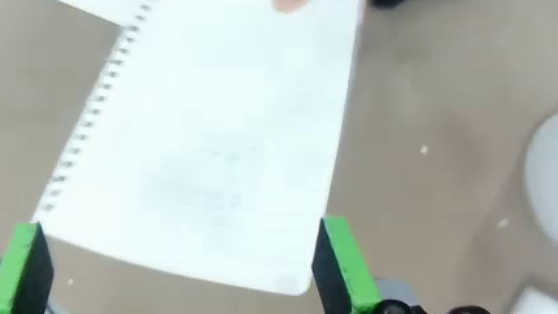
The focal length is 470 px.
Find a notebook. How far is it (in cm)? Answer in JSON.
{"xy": [192, 173], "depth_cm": 23.0}
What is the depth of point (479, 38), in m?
0.387
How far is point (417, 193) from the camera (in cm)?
40.6
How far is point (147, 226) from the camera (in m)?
0.211
